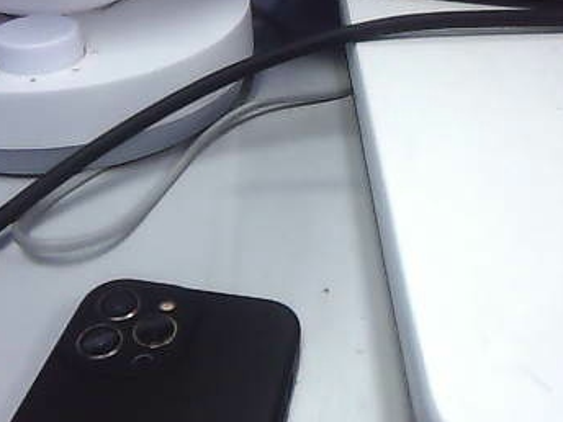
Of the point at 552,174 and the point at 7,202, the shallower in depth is the point at 552,174.
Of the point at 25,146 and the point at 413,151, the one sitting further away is the point at 25,146.
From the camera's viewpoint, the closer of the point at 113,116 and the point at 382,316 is the point at 382,316.
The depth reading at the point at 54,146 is 35 cm.
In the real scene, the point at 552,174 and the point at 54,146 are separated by 22 cm, point to point.
